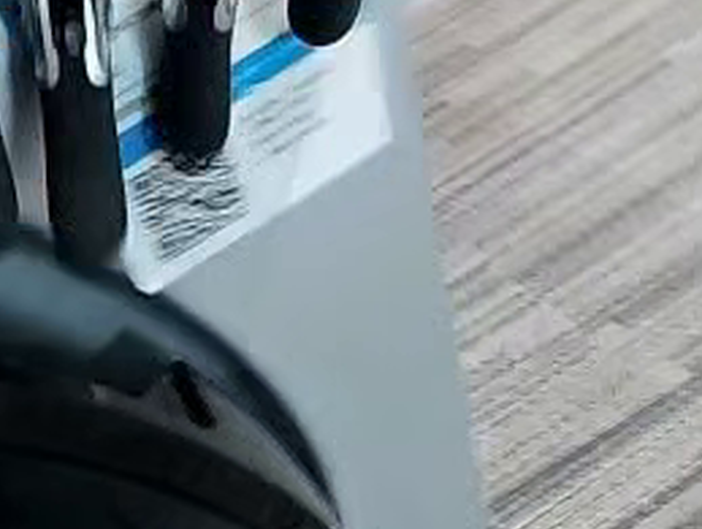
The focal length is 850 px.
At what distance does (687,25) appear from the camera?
1090 millimetres

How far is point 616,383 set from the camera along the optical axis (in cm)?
77.0

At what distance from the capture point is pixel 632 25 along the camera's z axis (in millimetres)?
1100

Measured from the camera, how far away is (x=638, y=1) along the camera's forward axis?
3.702ft

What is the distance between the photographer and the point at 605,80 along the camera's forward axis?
3.400 feet

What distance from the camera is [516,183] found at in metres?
0.939

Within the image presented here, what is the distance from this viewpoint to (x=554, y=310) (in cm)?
82.3

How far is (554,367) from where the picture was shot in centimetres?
78.3

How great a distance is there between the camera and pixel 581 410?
29.64 inches
